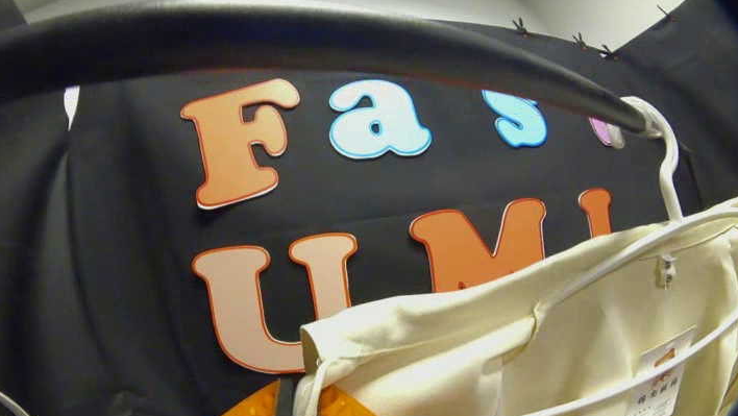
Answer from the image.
In camera coordinates, pixel (385, 97) has a depth of 75.6 cm.
Comparing pixel (470, 132) with pixel (447, 407), the object at greater depth is pixel (470, 132).
The camera sees pixel (544, 42) at a depth of 90.3 cm.
Judging by eye, pixel (274, 161) is 64.4 cm from the camera.
The camera sees pixel (113, 247) at a depth of 50.2 cm.
Seen from the camera, pixel (215, 304) lies at a depth of 52.2 cm.
The distance separating pixel (544, 42) and pixel (447, 407) is roughly 122.7 cm.
